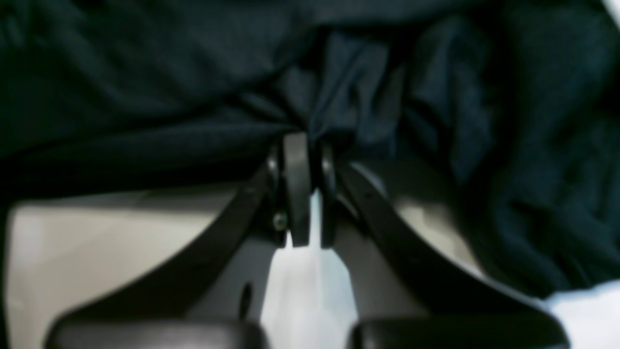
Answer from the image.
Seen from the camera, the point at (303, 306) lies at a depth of 138 millimetres.
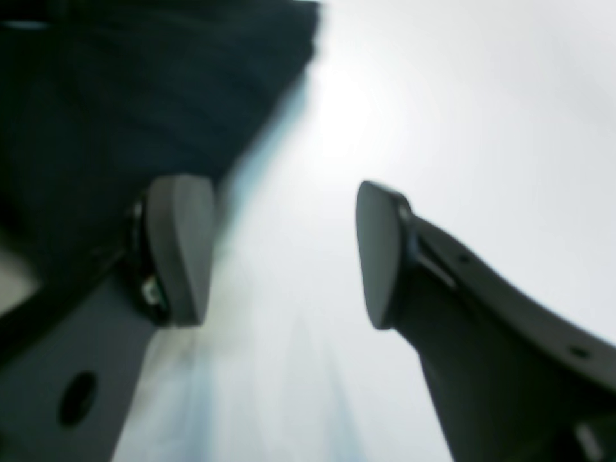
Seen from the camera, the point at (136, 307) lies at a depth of 80 millimetres.
